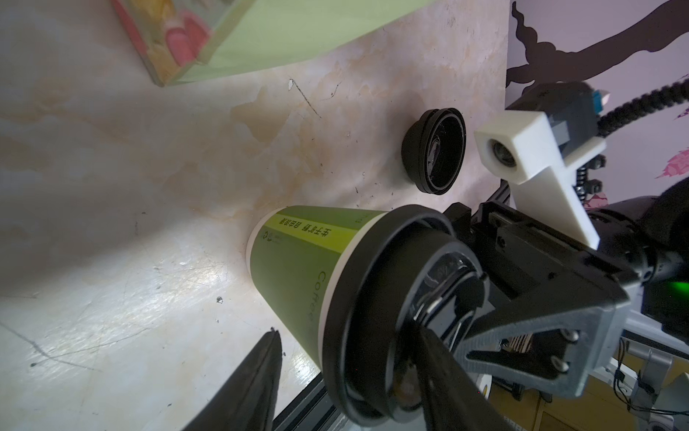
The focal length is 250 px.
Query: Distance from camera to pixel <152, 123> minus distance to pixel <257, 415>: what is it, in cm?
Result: 4.7 centimetres
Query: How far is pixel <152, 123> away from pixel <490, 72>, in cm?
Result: 51.5 centimetres
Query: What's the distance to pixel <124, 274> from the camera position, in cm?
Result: 12.8 centimetres
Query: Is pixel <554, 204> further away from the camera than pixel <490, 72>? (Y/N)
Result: N
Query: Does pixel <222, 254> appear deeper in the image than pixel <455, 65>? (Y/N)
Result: N
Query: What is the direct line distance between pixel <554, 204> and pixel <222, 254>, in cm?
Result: 20.5 centimetres
